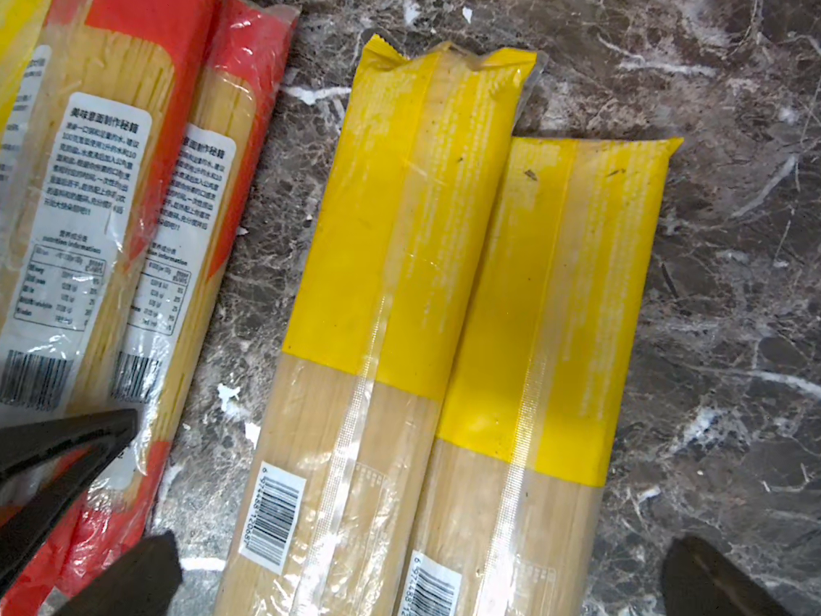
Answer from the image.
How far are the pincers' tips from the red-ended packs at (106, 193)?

192 millimeters

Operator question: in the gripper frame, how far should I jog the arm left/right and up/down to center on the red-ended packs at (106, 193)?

left by 133 millimeters, up by 26 millimeters

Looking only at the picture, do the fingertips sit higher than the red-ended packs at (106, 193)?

no

